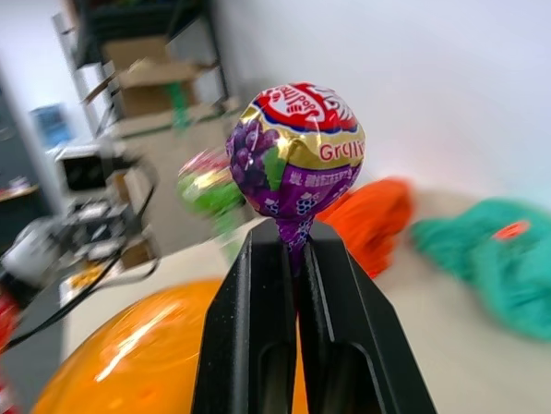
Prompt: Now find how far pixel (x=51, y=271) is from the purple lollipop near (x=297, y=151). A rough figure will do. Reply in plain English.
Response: ~15 in

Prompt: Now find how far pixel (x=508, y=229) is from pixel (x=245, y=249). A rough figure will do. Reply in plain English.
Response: ~21 in

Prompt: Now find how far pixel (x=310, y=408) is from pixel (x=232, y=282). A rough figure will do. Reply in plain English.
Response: ~1 in

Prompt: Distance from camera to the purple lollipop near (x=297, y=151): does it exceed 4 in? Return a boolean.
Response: False

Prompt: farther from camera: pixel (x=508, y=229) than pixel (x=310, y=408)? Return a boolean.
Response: True

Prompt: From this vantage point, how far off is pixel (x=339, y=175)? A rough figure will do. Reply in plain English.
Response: I'd estimate 3 in.

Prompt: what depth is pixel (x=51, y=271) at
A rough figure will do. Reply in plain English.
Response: Somewhere near 15 in.

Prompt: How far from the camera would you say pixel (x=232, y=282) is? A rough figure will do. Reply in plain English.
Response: Around 3 in.

